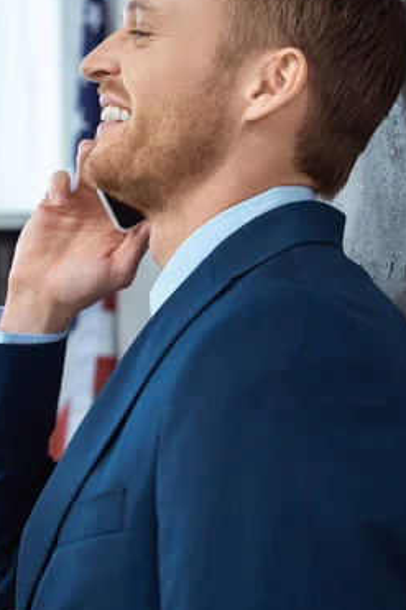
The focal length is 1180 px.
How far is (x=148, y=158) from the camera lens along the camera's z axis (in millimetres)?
984

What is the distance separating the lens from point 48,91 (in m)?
3.14

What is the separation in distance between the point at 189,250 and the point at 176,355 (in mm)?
124

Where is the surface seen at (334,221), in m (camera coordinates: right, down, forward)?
(0.11, -0.07, 0.96)

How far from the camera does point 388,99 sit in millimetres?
1002

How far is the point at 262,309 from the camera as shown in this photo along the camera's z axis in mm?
808

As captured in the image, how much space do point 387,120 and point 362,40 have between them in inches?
5.3

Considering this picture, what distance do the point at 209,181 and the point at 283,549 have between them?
1.20ft

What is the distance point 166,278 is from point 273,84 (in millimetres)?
188

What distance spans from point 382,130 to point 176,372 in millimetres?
363

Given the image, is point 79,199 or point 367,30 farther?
point 79,199

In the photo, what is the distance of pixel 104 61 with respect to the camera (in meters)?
1.03

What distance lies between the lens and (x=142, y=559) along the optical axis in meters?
0.85

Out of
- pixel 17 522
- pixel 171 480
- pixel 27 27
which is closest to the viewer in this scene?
pixel 171 480

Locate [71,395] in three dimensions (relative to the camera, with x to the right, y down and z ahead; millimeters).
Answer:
(-259, 178, 2322)

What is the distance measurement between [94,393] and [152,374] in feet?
4.42

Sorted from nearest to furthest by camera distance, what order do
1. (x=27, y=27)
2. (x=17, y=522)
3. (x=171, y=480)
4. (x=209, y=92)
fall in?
1. (x=171, y=480)
2. (x=209, y=92)
3. (x=17, y=522)
4. (x=27, y=27)

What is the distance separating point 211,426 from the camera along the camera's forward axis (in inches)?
30.0

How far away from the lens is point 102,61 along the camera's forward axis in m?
1.03

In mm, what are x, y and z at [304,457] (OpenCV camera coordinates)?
(63, 95, 739)

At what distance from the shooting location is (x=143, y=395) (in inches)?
36.2

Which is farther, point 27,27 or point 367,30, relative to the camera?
point 27,27

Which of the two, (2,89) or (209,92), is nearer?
(209,92)
